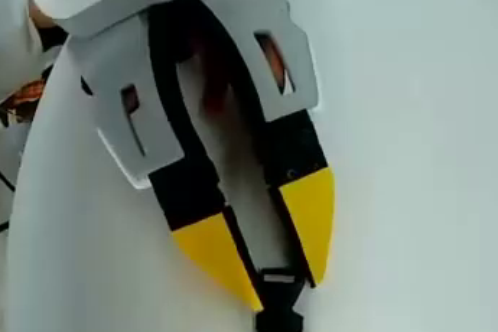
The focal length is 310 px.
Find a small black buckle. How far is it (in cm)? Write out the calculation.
Position in the image: (277, 322)
Edge pixels: (255, 322), (302, 324)
Span in the image = √((302 − 255)² + (324 − 322)²) = 47 px
Actual span ≈ 2.1 cm
Depth = focal length × actual span / span in the image = 310 × 2.1 / 47 = 13.9 cm
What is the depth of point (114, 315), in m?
0.14
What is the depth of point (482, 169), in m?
0.15
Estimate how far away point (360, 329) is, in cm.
13.2
